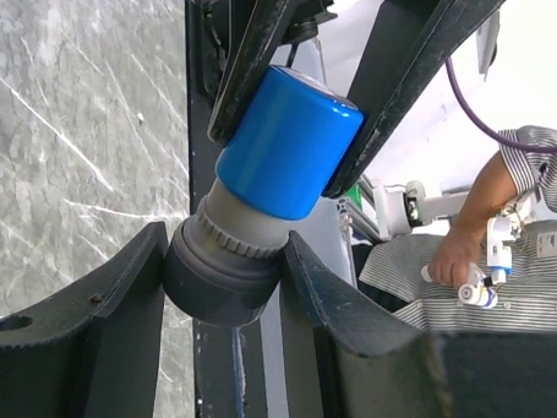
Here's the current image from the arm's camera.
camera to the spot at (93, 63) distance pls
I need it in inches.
14.0 in
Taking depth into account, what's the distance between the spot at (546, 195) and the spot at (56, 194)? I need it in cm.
79.6 cm
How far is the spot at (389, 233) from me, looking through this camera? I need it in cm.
118.5 cm
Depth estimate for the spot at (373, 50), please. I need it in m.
0.137 m
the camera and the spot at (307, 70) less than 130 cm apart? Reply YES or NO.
YES
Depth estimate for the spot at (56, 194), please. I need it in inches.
11.8 in
